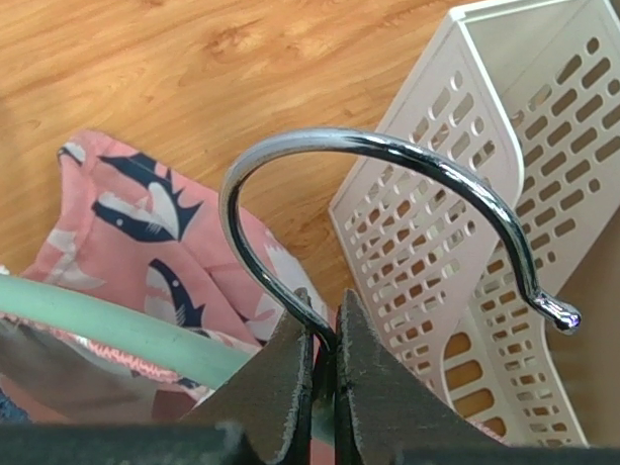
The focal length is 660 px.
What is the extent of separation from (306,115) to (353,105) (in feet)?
0.144

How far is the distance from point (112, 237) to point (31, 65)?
184mm

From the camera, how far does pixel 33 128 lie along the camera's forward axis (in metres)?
0.524

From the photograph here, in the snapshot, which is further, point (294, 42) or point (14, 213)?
point (294, 42)

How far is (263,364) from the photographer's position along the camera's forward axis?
0.333ft

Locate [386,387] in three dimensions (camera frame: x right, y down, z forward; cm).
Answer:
(1.1, 2.2, 9.1)

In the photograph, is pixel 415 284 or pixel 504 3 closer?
pixel 504 3

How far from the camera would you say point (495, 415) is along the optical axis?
0.517 metres

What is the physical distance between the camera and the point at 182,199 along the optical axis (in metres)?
0.524

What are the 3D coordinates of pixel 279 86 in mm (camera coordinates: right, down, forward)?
(-26, -128, 573)

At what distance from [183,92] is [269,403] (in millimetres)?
501

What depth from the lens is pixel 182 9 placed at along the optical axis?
1.896 feet

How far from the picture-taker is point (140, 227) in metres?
0.480

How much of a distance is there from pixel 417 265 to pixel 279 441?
35.3 cm

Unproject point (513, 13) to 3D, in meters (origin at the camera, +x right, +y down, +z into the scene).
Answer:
(0.096, -0.103, 0.305)

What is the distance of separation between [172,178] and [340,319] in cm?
42.2

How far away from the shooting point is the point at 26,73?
1.761ft

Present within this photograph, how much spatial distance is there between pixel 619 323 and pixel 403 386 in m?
0.321

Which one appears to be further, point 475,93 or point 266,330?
point 266,330

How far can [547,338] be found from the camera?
0.468 metres

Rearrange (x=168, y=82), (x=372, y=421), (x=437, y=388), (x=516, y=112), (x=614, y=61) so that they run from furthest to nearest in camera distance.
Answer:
1. (x=168, y=82)
2. (x=437, y=388)
3. (x=516, y=112)
4. (x=614, y=61)
5. (x=372, y=421)

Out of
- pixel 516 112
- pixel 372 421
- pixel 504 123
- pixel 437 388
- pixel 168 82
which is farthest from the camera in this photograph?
pixel 168 82

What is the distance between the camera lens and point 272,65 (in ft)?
1.895
